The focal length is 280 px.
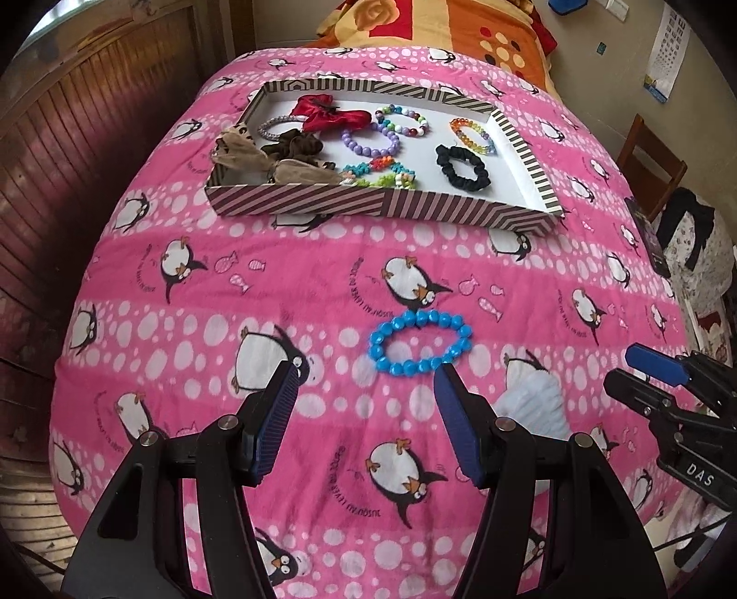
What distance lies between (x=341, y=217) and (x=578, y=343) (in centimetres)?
24.5

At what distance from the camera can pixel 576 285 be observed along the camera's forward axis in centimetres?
23.5

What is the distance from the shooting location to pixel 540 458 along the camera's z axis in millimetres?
63

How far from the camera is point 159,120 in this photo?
370mm

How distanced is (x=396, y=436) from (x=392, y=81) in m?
0.46

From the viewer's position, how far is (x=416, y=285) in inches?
8.33

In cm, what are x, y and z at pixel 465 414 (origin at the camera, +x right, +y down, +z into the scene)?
(3.2, 3.6, 8.2)

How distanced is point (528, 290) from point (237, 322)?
24.0 centimetres

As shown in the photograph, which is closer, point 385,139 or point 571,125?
point 385,139

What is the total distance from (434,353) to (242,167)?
21.3 cm

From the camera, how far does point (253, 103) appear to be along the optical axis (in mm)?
257

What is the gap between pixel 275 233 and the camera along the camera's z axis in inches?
8.66

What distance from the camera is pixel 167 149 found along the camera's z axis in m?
0.25

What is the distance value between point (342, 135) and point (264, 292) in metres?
0.20

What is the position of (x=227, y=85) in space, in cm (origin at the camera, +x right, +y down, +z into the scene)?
(-21.6, -34.2, 31.1)

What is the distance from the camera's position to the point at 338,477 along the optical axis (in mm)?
152

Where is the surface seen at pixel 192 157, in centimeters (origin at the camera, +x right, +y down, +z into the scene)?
(-19.7, -16.5, 25.1)

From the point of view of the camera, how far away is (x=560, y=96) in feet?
1.87

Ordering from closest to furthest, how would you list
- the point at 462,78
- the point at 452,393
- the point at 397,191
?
the point at 452,393 → the point at 397,191 → the point at 462,78

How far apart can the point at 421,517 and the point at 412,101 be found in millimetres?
455

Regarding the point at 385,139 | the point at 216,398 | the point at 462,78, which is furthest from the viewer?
the point at 462,78

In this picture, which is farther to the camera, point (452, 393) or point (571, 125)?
point (571, 125)
